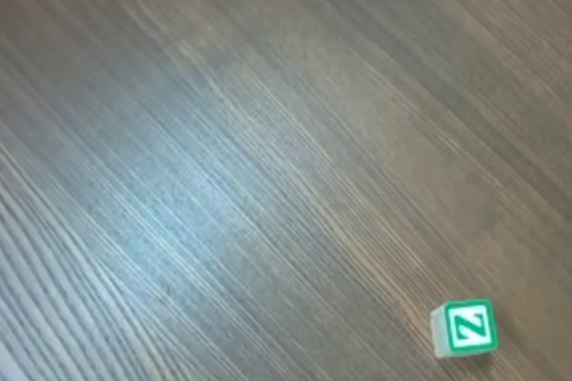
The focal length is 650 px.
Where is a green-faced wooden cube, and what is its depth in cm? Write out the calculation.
Position in the image: (465, 330)
Edges: (434, 331), (495, 324)
Size in the image = sqrt((495 - 434)**2 + (331 - 324)**2) = 61 px
Actual size ~ 3.6 cm
Distance from the camera = focal length * actual size / size in the image = 650 * 3.6 / 61 = 38.4 cm
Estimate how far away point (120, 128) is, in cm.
42.0
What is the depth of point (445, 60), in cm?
46.3
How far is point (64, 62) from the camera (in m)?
0.43
